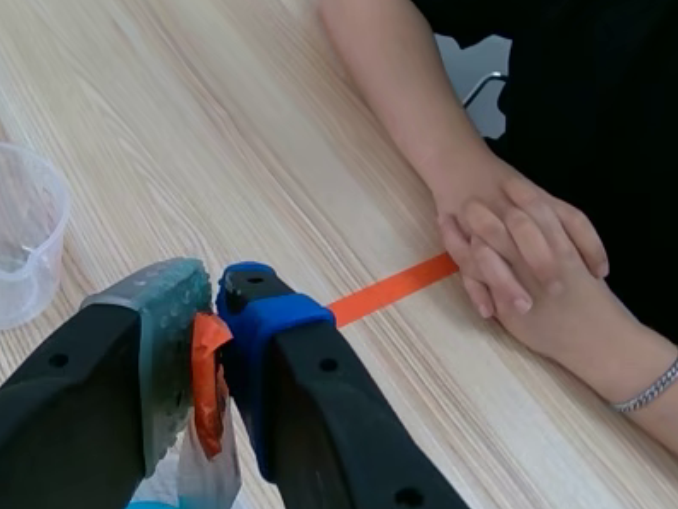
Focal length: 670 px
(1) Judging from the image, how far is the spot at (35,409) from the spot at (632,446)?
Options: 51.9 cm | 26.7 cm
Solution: 51.9 cm
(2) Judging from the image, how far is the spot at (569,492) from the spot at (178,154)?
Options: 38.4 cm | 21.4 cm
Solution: 38.4 cm
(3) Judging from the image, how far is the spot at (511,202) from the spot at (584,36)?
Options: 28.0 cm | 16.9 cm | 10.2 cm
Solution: 16.9 cm
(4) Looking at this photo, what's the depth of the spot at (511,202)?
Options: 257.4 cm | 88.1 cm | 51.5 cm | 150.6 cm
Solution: 51.5 cm
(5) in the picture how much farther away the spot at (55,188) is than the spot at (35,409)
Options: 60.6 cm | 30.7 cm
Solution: 30.7 cm
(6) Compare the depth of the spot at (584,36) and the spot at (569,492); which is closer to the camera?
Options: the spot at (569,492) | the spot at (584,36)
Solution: the spot at (569,492)
